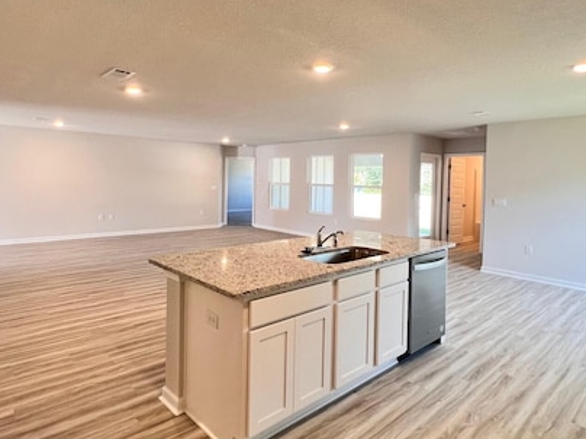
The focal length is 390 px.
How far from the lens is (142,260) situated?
21.4ft

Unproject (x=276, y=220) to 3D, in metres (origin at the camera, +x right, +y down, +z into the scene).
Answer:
(-0.46, -0.01, 10.36)

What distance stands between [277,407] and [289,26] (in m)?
2.20

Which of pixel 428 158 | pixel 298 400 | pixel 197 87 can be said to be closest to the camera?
pixel 298 400

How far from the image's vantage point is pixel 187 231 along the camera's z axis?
9.99 meters

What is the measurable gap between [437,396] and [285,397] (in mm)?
1158

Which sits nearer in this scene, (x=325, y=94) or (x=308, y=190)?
(x=325, y=94)

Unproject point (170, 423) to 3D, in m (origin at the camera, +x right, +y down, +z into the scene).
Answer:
(-0.73, 1.20, 2.38)

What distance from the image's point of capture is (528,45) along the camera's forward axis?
253cm

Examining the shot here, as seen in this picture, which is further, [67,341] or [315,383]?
[67,341]

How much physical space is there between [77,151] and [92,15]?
23.3ft

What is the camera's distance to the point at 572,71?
3116 millimetres

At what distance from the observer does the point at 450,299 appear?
4.89m

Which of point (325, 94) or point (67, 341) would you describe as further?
point (325, 94)

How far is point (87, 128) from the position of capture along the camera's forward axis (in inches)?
291

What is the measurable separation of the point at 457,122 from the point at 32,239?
8.36 m

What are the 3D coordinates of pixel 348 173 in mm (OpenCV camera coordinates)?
(1215, -1060, 8547)

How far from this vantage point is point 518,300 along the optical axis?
4884 millimetres

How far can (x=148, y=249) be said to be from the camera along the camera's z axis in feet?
24.4

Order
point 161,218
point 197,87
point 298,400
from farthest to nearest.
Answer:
point 161,218, point 197,87, point 298,400

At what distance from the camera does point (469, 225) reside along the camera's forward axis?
30.0 ft

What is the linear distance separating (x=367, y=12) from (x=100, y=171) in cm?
815

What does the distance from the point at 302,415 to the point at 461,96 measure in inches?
136
